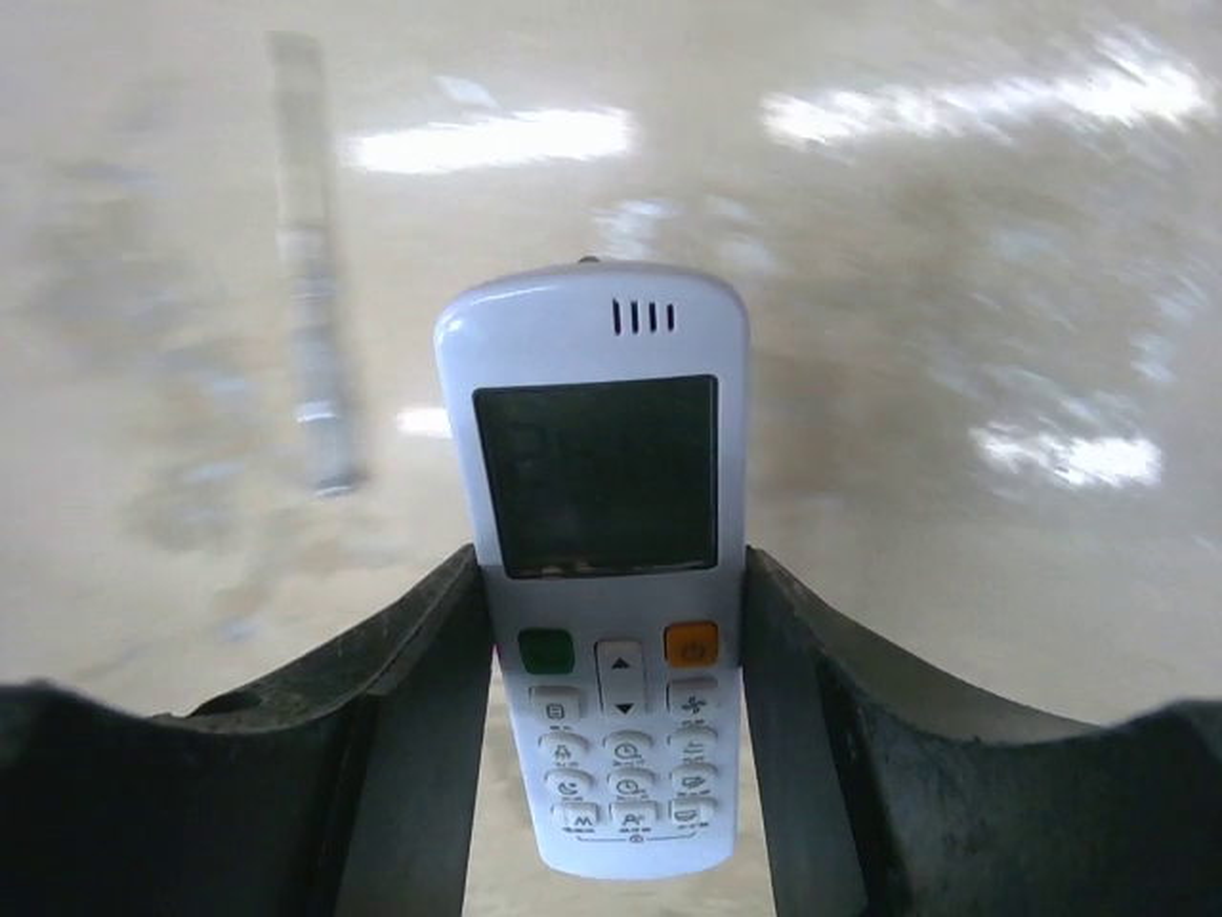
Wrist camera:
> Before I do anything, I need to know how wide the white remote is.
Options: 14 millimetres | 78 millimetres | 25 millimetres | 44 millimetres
44 millimetres
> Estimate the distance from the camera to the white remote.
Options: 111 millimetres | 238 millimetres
111 millimetres
